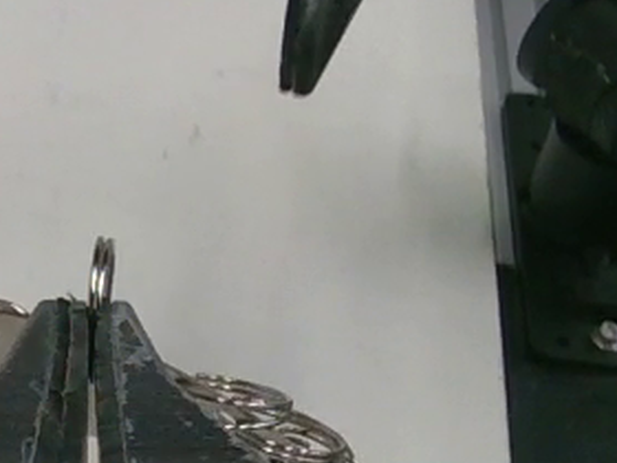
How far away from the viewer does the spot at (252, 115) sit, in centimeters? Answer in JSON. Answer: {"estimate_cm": 58.2}
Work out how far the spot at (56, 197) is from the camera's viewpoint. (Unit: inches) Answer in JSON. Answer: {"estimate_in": 20.3}
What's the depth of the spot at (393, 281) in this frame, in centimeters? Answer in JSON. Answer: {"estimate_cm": 50.6}
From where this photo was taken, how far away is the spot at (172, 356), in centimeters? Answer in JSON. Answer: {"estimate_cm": 45.7}
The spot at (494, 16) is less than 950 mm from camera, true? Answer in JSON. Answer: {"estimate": true}
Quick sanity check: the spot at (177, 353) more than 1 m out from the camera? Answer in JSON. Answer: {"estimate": false}
